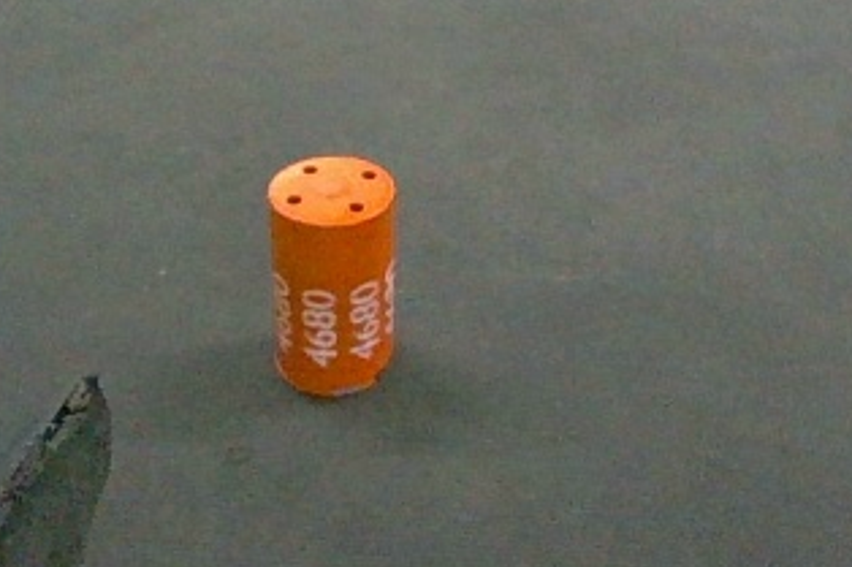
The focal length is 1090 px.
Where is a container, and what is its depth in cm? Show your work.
Location: (335, 204)
Edge pixels: (331, 158), (331, 397)
Apparent size = 397 − 158 = 239 px
Real size ≈ 8.5 cm
Distance = focal length × real size ÷ apparent size = 1090 × 8.5 ÷ 239 = 38.8 cm
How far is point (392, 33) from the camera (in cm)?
66.7
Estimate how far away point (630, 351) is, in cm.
41.4
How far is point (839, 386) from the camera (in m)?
0.402
